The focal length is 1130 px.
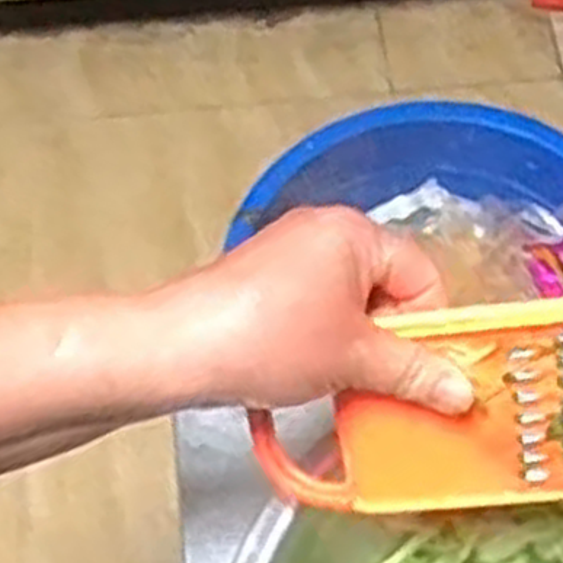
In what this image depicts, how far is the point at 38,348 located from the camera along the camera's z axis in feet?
1.206

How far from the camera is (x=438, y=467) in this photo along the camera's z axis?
43.8 cm

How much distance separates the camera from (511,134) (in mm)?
1165

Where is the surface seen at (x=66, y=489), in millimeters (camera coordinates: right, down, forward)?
(-263, 254, 1374)

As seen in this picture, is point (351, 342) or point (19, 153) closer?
point (351, 342)

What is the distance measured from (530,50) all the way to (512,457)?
1456 millimetres

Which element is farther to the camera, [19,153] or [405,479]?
[19,153]

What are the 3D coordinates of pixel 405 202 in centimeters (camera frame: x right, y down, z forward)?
(13.4, -8.5, 122.8)

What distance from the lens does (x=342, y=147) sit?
120.4 centimetres

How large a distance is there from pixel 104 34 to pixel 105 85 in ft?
0.259

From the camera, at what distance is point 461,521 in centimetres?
57.1

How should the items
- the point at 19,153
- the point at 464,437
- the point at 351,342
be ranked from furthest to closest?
the point at 19,153 → the point at 464,437 → the point at 351,342

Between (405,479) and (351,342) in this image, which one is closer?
(351,342)

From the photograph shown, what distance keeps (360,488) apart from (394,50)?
1439 mm

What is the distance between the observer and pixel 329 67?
178.3 cm

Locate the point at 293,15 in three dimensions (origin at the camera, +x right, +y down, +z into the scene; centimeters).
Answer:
(1.8, -41.3, 176.3)

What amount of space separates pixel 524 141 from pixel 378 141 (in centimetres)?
15.0

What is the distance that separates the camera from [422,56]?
1.802 meters

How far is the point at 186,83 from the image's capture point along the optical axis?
1765 mm

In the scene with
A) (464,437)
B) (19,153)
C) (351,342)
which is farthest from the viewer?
(19,153)

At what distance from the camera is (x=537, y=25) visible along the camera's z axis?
180.0 cm

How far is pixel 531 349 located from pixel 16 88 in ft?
4.867

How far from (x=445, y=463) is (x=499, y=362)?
51 mm
